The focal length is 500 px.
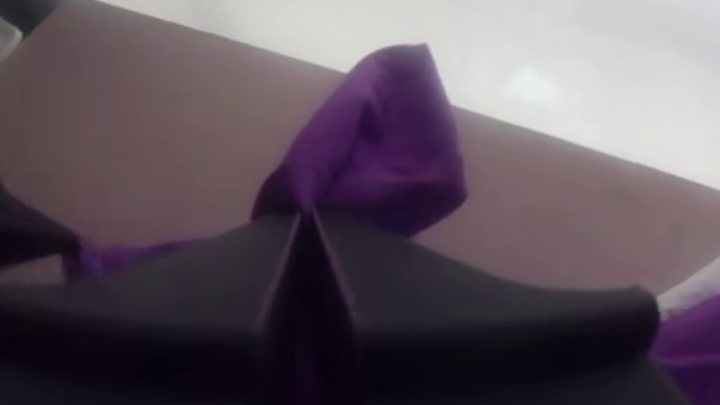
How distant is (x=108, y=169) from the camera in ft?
1.690

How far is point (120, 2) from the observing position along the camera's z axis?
0.942m

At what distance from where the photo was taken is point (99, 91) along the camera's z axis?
589mm

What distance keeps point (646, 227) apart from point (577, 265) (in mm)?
76

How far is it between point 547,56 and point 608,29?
0.086 metres

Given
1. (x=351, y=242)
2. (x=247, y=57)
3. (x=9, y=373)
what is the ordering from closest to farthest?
(x=9, y=373)
(x=351, y=242)
(x=247, y=57)

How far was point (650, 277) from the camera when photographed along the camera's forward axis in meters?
0.371

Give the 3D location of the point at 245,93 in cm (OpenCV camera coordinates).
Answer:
(-13.0, -12.1, 54.8)

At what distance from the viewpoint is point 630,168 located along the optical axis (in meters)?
0.426

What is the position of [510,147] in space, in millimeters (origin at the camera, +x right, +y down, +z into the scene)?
(144, -47, 460)

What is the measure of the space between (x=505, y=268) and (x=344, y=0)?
41.4 cm

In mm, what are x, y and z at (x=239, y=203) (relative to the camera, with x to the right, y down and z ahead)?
(-114, 3, 470)

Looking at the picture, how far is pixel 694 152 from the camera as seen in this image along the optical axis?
521 mm

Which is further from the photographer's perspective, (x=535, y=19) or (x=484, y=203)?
(x=535, y=19)

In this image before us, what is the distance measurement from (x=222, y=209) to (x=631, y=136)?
0.484m

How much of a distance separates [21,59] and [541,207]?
0.793 m

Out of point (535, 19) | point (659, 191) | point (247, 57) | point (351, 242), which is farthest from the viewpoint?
point (247, 57)

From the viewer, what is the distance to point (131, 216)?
1.563 feet

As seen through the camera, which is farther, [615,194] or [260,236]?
[615,194]

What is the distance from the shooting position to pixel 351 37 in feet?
2.210

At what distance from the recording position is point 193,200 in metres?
0.479

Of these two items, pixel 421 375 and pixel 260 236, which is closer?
pixel 421 375
